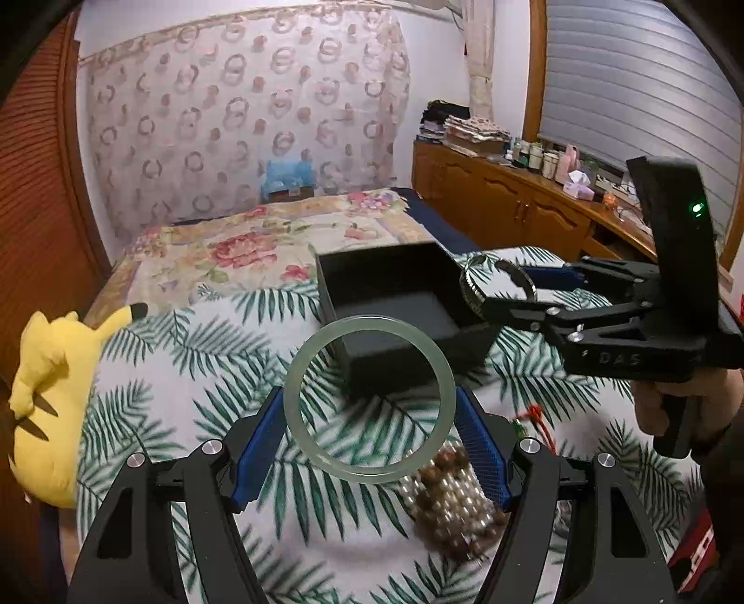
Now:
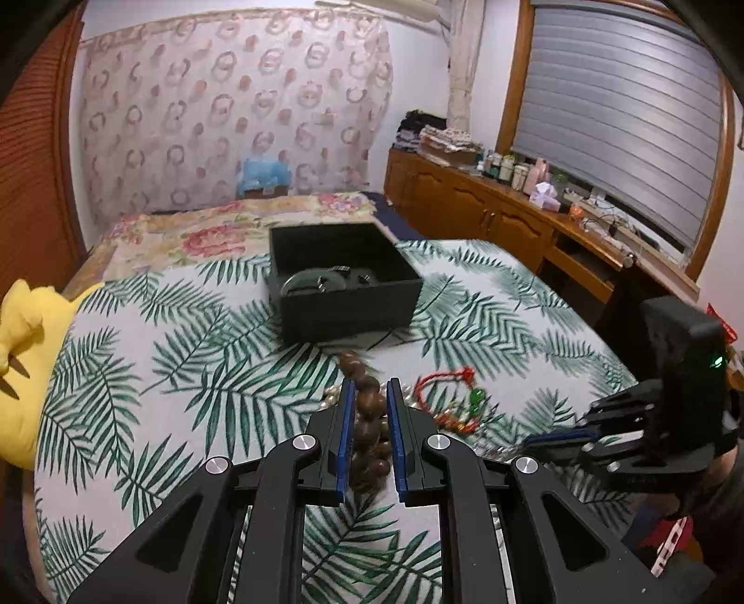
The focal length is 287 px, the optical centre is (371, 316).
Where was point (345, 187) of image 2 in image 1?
[373, 183]
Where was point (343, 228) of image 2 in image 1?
[399, 250]
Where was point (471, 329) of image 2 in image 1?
[543, 360]
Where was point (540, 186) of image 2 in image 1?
[573, 174]
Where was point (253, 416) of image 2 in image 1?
[326, 492]
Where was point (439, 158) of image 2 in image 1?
[467, 149]
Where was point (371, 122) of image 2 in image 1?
[393, 115]
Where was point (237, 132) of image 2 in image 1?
[256, 134]
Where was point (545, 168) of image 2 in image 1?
[576, 155]
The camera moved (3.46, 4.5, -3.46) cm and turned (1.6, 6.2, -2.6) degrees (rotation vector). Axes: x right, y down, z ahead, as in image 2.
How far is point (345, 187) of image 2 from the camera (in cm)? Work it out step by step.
Same point in image 1: (373, 183)
Lens distortion: too large to triangulate
Depth ~ 205.5 cm
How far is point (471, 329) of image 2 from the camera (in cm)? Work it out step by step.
Same point in image 1: (543, 360)
Lens distortion: too large to triangulate
Depth ~ 30.0 cm
